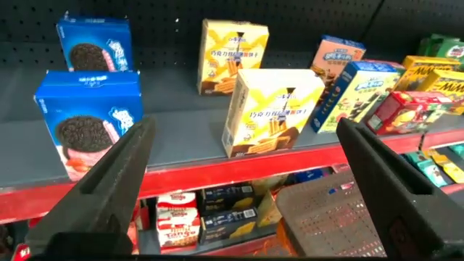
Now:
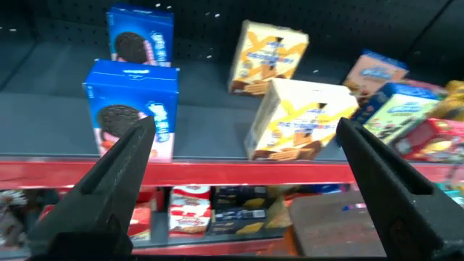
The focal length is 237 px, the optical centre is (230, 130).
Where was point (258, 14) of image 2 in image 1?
[217, 13]
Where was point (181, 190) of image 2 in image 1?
[166, 202]
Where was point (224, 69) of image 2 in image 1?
[192, 73]
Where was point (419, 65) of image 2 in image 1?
[375, 44]
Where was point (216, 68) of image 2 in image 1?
[183, 73]
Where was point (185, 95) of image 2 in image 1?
[154, 102]
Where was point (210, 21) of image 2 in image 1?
[170, 26]
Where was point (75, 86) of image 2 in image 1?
[33, 109]
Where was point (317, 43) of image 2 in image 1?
[278, 34]
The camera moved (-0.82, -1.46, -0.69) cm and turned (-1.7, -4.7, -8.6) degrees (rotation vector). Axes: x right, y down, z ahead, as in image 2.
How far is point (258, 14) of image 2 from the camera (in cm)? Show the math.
Same point in image 1: (217, 13)
Lens distortion: small
Corrected for the turn = (217, 13) rotated by (1.7, 4.7, 8.6) degrees = (255, 5)
Parallax in y = 5 − 14 = -9 px, too small to triangulate
Depth ≈ 49.4 cm
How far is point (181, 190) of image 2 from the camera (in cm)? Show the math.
Same point in image 1: (166, 202)
Lens distortion: small
Corrected for the turn = (166, 202) rotated by (1.7, 4.7, 8.6) degrees = (178, 184)
Parallax in y = 184 − 190 = -6 px, too small to triangulate
Depth ≈ 62.2 cm
